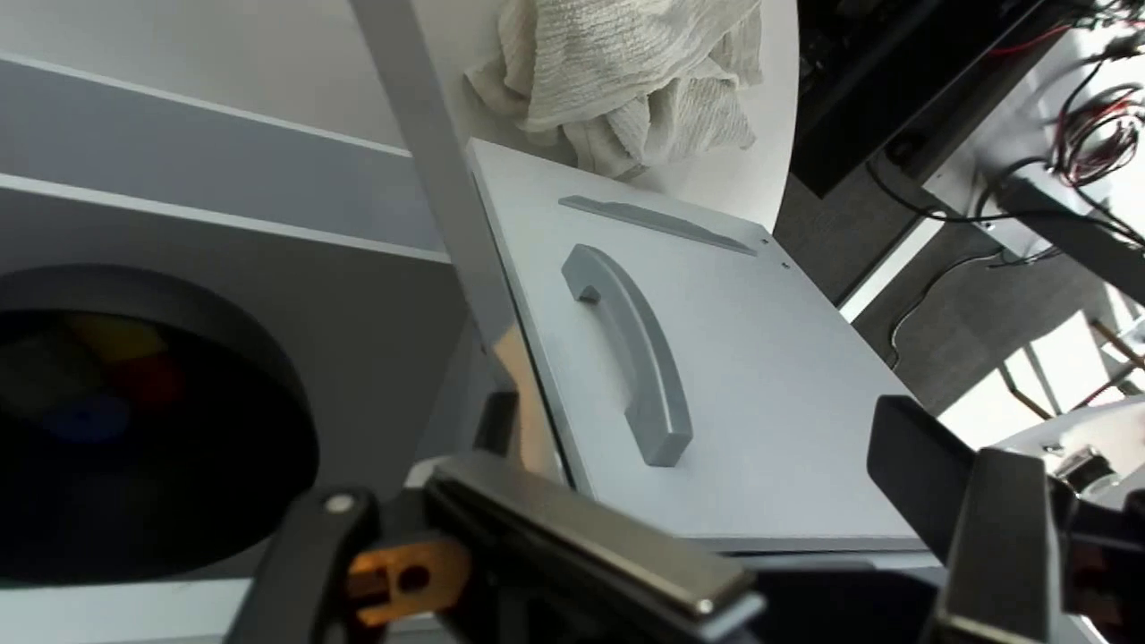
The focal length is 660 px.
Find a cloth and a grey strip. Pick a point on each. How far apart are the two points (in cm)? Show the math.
Cloth: at (618, 72), depth ≈ 41.5 cm
Grey strip: at (618, 211), depth ≈ 43.2 cm
Difference across the image ≈ 8.5 cm
Depth difference = 43.2 − 41.5 = 1.7 cm
Distance = √(difference across the image² + depth difference²) = √(8.5² + 1.7²) = 8.7 cm
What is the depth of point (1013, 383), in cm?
235.4
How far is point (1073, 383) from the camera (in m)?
2.469
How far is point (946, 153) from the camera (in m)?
1.405
